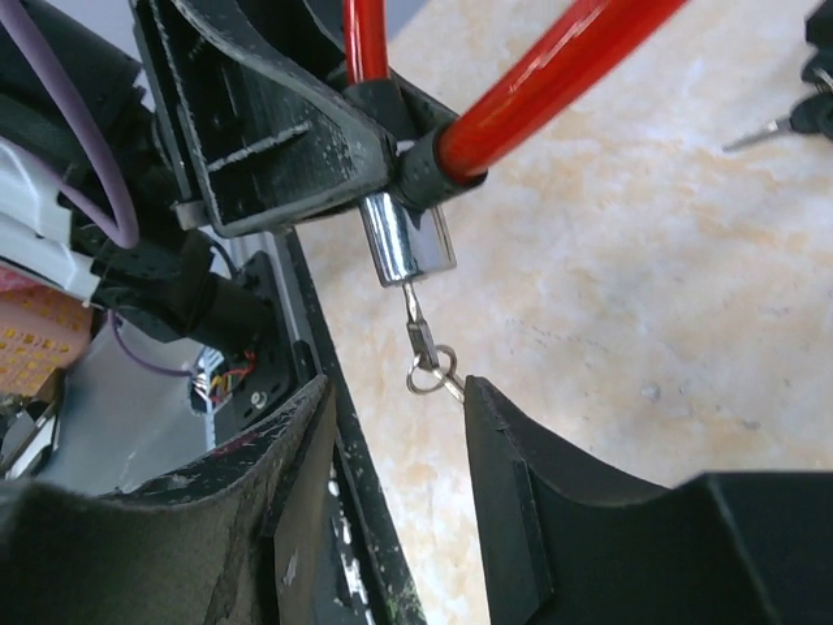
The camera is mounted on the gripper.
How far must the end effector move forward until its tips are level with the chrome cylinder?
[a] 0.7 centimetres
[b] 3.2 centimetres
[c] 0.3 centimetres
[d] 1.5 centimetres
[b] 3.2 centimetres

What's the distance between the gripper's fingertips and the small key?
1.5 centimetres.

